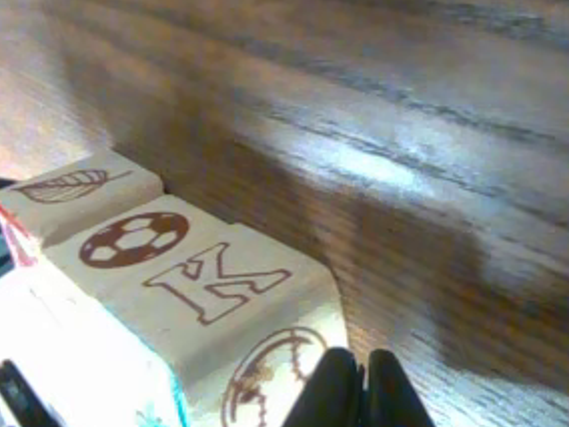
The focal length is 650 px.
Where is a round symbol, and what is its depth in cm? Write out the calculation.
Position in the image: (143, 235)
Edge pixels: (80, 257), (186, 222)
Apparent size = √((186 − 80)² + (257 − 222)²) = 112 px
Physical size ≈ 2.1 cm
Depth = focal length × physical size / apparent size = 650 × 2.1 / 112 = 12.2 cm
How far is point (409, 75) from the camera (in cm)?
8.1
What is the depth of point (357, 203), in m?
0.098
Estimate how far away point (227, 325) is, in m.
0.098
